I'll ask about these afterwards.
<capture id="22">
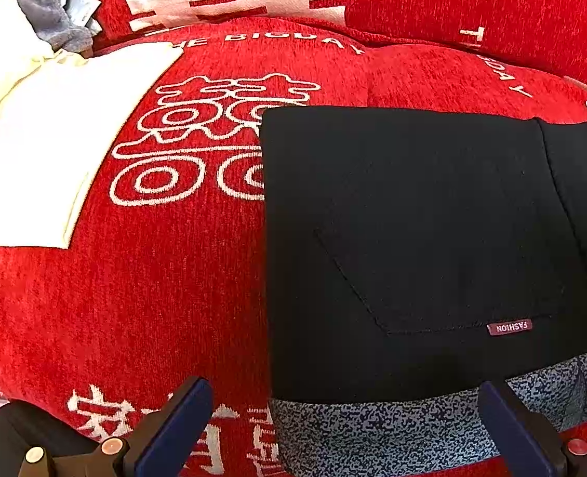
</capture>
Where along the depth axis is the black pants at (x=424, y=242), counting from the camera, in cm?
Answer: 13.5 centimeters, roughly.
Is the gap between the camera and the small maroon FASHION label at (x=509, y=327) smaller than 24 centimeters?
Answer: Yes.
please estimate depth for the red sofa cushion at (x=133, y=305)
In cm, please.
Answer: About 18.6 centimeters.
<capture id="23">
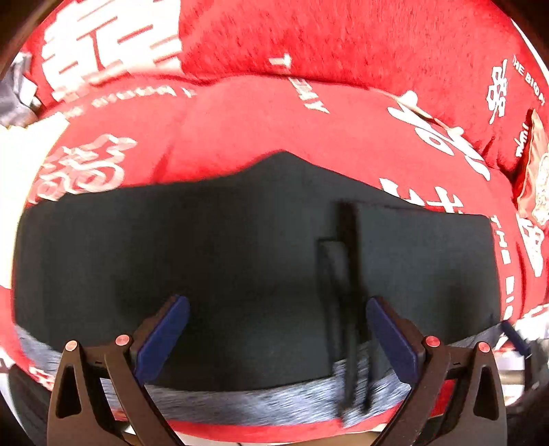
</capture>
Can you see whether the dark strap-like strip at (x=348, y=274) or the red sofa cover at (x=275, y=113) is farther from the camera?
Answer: The red sofa cover is further away.
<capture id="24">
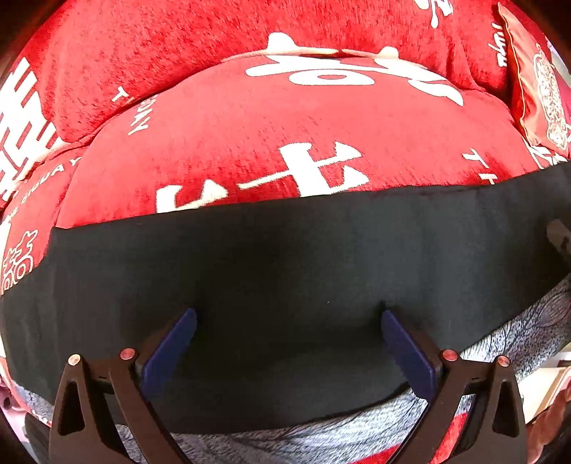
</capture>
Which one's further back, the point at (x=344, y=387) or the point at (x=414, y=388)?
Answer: The point at (x=344, y=387) is further.
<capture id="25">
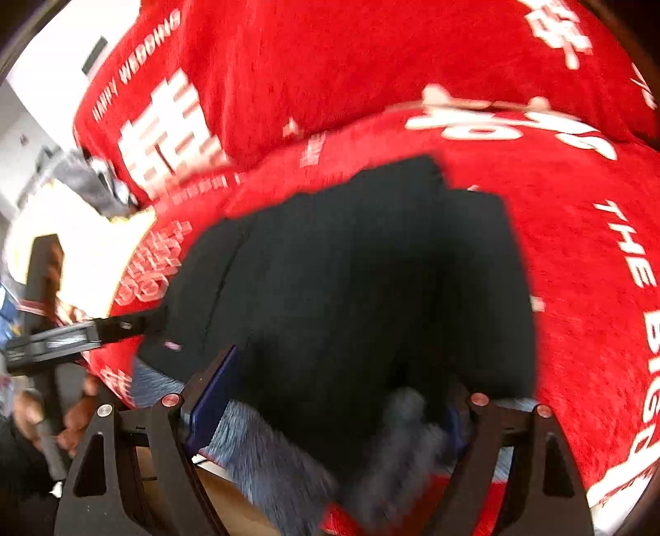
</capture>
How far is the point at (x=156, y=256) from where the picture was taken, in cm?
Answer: That's 38.9 centimeters.
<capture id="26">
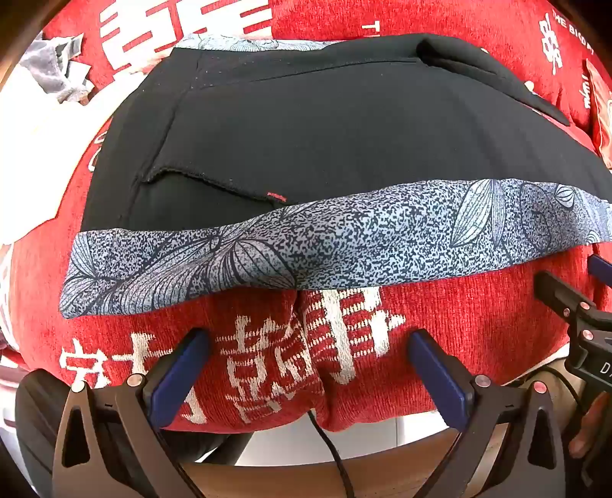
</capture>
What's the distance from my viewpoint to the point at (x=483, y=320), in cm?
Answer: Approximately 9.2 centimeters.
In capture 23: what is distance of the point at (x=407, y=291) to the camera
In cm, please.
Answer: 12.7 centimeters, roughly.
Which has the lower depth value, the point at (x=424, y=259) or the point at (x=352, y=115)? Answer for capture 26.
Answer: It's the point at (x=424, y=259).
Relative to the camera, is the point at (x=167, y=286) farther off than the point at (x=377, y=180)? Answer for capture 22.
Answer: Yes.
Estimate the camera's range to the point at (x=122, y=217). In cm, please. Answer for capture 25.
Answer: It's roughly 57.4 centimeters from the lens.
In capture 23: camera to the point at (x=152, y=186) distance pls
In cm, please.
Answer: Approximately 14.5 centimeters.
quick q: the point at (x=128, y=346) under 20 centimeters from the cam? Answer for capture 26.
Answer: Yes.
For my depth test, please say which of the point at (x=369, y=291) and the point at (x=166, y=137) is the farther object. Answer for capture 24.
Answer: That would be the point at (x=166, y=137).
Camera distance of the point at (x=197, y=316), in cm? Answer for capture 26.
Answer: The camera is 10.0 centimeters from the point at (x=197, y=316).
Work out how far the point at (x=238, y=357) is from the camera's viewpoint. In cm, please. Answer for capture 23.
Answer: The camera is 11.4 centimeters from the point at (x=238, y=357).
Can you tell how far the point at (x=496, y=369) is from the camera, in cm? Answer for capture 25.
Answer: Approximately 9.1 centimeters.
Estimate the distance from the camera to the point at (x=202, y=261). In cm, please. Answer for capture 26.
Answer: 8.1 centimeters, roughly.
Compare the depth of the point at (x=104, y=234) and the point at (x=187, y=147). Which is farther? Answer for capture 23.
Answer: Looks like the point at (x=187, y=147).
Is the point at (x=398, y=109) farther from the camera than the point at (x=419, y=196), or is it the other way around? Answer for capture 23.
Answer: The point at (x=398, y=109) is further away.
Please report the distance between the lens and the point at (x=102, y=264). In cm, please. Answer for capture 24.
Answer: Approximately 11.0 centimeters.
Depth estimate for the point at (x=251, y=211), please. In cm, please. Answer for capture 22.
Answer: 21.1 centimeters or so.
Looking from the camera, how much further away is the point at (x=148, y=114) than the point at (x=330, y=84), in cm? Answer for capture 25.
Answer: The point at (x=148, y=114) sits 9.5 centimeters further back.
